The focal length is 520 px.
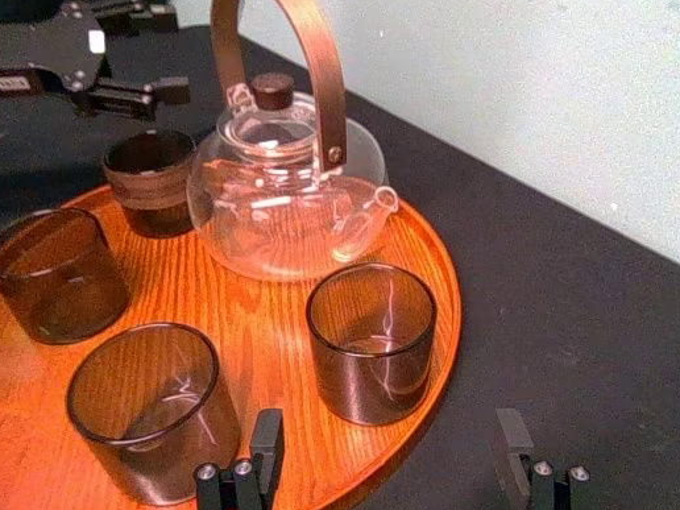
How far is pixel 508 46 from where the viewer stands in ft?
1.401

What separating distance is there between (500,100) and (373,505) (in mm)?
356

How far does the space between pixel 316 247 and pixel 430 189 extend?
163mm

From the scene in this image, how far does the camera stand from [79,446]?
0.901ft

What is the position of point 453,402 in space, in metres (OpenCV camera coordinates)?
(0.064, 0.082, 0.284)

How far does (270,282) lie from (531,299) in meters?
0.179

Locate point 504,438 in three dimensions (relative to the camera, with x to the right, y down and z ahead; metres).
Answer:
(0.052, 0.058, 0.160)

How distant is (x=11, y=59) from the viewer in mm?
355

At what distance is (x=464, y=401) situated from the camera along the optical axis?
284 millimetres

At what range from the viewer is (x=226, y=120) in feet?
1.159

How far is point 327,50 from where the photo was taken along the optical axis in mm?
276

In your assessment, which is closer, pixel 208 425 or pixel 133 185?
pixel 208 425

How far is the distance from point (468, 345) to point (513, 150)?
22.6 centimetres

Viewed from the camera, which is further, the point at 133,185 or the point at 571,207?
the point at 571,207

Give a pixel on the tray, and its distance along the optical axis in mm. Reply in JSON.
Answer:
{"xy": [253, 305], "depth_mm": 350}

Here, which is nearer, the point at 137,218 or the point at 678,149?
the point at 678,149

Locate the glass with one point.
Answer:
[370,341]

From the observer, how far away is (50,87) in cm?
36.7

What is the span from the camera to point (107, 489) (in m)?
0.255
